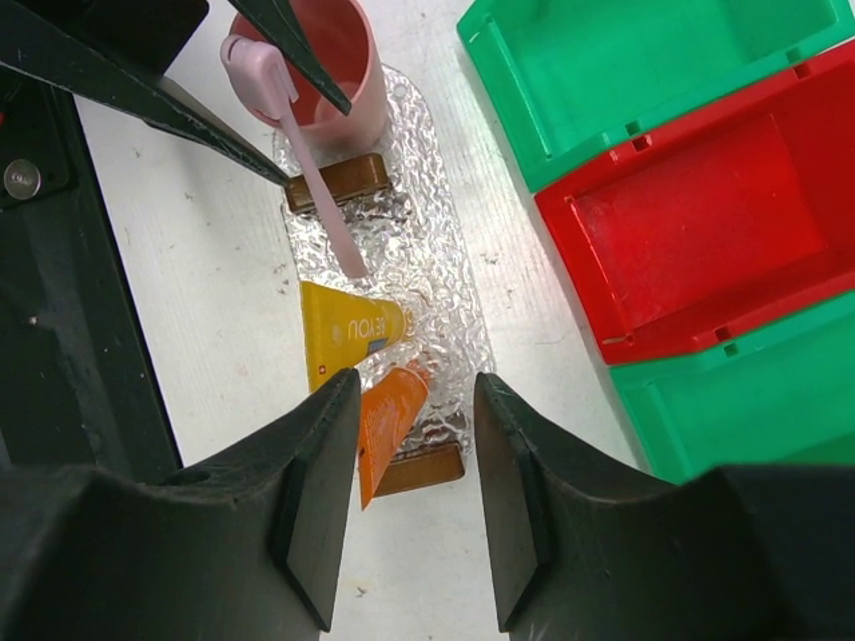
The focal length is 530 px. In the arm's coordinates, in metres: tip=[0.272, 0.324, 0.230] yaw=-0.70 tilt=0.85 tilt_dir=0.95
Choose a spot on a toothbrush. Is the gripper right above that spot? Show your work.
Toothbrush: pixel (257, 67)
Spot straight below the gripper: (445, 337)
Offset right in the picture ~ -0.064 m
Offset up in the picture ~ 0.111 m
Picture right, in the arm's axes = (cos(yaw), sin(yaw)) = (cos(-0.70), sin(-0.70)) = (0.765, -0.644)
Picture up, in the arm's axes = (-sin(yaw), cos(yaw)) = (0.644, 0.765)
Move = offset right * picture right + offset up * picture up = -0.064 * (0.765, -0.644) + 0.111 * (0.644, 0.765) = (0.023, 0.126) m
Goal = tip + move = (0.272, 0.324) + (0.023, 0.126) = (0.295, 0.450) m
Distance to move = sqrt(0.023**2 + 0.126**2) = 0.128 m
Lined up (within 0.02 m)? 0.128 >= 0.02, so no
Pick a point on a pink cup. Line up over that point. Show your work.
Pink cup: pixel (337, 27)
Spot straight below the gripper: (445, 337)
Offset right in the picture ~ -0.060 m
Offset up in the picture ~ 0.183 m
Picture right, in the arm's axes = (cos(yaw), sin(yaw)) = (cos(-0.70), sin(-0.70)) = (0.765, -0.644)
Picture up, in the arm's axes = (-sin(yaw), cos(yaw)) = (0.644, 0.765)
Move = offset right * picture right + offset up * picture up = -0.060 * (0.765, -0.644) + 0.183 * (0.644, 0.765) = (0.072, 0.179) m
Goal = tip + move = (0.272, 0.324) + (0.072, 0.179) = (0.344, 0.503) m
Distance to move = sqrt(0.072**2 + 0.179**2) = 0.193 m
Already lined up (within 0.02 m)? 0.193 >= 0.02, so no
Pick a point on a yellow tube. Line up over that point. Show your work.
Yellow tube: pixel (345, 326)
Spot straight below the gripper: (445, 337)
Offset right in the picture ~ -0.042 m
Offset up in the picture ~ 0.012 m
Picture right, in the arm's axes = (cos(yaw), sin(yaw)) = (cos(-0.70), sin(-0.70)) = (0.765, -0.644)
Picture up, in the arm's axes = (-sin(yaw), cos(yaw)) = (0.644, 0.765)
Move = offset right * picture right + offset up * picture up = -0.042 * (0.765, -0.644) + 0.012 * (0.644, 0.765) = (-0.024, 0.036) m
Goal = tip + move = (0.272, 0.324) + (-0.024, 0.036) = (0.248, 0.360) m
Distance to move = sqrt((-0.024)**2 + 0.036**2) = 0.043 m
Already lined up (within 0.02 m)? 0.043 >= 0.02, so no
